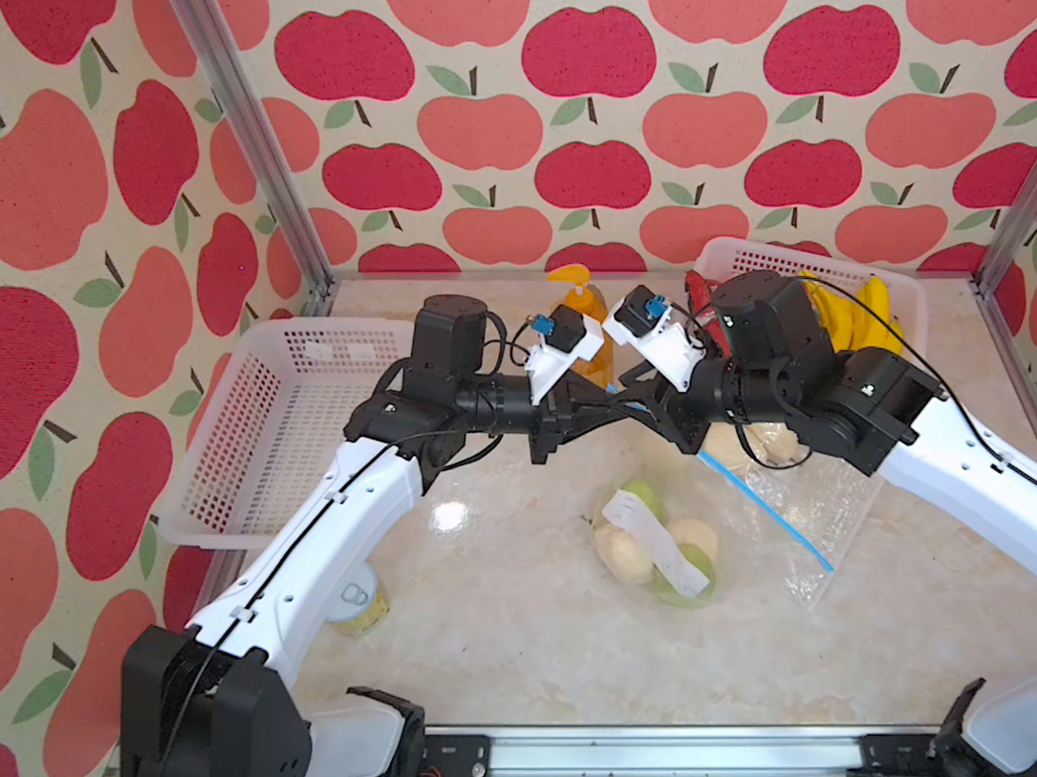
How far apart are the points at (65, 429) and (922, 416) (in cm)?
78.5
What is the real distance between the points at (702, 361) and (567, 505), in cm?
43.1
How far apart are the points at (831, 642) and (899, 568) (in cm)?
13.6
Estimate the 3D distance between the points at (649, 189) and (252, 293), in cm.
63.2
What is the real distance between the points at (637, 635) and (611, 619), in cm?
3.8
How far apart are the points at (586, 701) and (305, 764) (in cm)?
41.3
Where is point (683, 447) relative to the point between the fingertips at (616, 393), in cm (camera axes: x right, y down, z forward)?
5.8, 4.2, -8.1
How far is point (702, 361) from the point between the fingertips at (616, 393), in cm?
11.3
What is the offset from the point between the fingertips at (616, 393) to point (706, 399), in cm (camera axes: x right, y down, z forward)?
7.6, -0.2, -9.9
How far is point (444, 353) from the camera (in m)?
0.601
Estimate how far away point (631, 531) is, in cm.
78.9
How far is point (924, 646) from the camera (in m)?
0.847
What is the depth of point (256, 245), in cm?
107.6
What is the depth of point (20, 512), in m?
0.640
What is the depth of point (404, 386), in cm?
61.9
